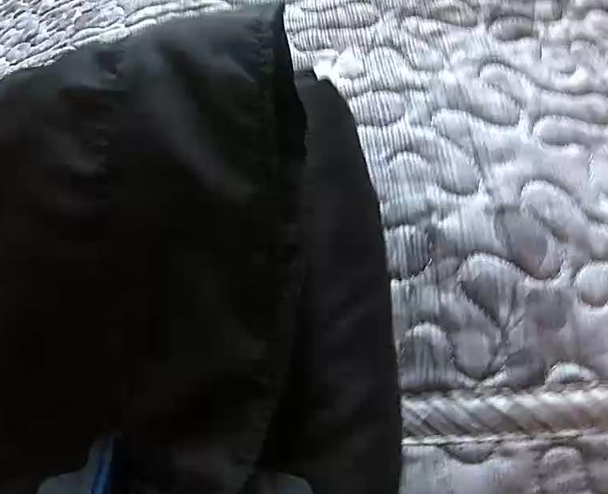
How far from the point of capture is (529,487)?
13.7 centimetres

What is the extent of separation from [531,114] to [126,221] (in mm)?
167

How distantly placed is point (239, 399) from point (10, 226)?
0.233ft

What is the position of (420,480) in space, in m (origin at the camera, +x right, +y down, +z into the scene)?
(0.042, 0.073, 0.145)

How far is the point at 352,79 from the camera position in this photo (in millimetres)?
212

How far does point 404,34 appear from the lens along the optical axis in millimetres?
219

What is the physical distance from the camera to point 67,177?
108 millimetres

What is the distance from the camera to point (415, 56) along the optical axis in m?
0.21

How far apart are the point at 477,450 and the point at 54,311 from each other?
13.4 cm

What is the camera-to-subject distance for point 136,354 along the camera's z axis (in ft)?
0.35

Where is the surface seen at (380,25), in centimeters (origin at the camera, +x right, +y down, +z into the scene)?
(4.3, -10.9, 22.5)

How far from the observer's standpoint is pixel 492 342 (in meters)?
0.15

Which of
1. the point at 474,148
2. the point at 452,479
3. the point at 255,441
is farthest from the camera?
the point at 474,148

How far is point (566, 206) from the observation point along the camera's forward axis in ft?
0.54

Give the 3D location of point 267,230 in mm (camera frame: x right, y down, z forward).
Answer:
(-8, -4, 110)

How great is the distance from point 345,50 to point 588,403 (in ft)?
0.58

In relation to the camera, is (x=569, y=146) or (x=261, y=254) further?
(x=569, y=146)

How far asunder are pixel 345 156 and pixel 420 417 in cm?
8.7

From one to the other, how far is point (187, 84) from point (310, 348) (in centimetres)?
7.4

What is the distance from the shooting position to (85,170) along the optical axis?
108 millimetres

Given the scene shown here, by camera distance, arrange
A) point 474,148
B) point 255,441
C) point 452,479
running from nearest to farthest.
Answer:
1. point 255,441
2. point 452,479
3. point 474,148

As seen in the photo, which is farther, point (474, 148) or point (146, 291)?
point (474, 148)
